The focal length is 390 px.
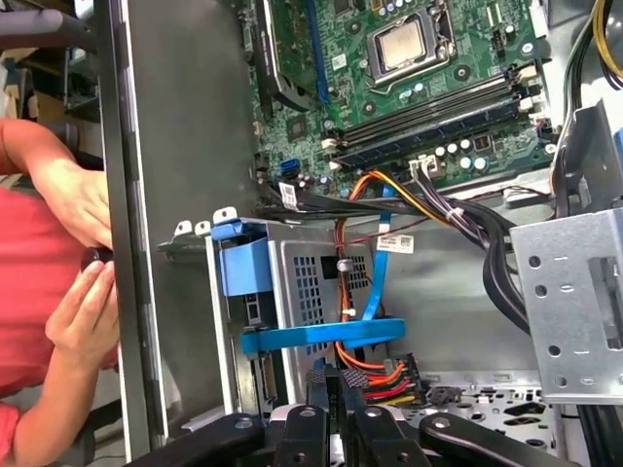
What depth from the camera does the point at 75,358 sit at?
1.655 ft

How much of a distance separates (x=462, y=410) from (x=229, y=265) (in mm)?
175

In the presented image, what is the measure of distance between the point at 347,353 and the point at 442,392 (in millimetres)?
79

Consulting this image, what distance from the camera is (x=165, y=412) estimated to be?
224 millimetres

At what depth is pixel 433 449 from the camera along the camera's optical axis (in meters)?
0.11

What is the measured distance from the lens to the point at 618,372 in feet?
0.40

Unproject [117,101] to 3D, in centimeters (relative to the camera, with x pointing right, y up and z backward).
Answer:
(-12.4, 8.8, -24.6)

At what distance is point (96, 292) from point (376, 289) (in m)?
0.36

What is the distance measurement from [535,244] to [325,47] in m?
0.29

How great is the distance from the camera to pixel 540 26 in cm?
27.1

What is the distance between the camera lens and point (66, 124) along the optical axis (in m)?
0.76

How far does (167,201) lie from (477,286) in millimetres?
237

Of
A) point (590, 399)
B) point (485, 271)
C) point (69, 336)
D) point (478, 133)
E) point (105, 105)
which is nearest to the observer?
point (590, 399)

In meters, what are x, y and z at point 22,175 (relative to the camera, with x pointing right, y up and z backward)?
(-0.522, 0.116, -0.693)

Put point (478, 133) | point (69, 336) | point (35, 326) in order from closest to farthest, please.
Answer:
point (478, 133) → point (69, 336) → point (35, 326)

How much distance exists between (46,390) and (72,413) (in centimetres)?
6.2

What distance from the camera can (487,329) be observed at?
11.50 inches

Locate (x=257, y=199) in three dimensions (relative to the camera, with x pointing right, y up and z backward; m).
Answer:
(-0.050, 0.038, -0.372)

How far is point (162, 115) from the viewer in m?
0.27

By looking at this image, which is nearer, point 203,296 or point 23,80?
point 203,296

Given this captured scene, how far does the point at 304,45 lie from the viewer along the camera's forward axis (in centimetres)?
33.2

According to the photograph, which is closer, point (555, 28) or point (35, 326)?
point (555, 28)

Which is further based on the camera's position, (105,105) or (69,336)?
(69,336)
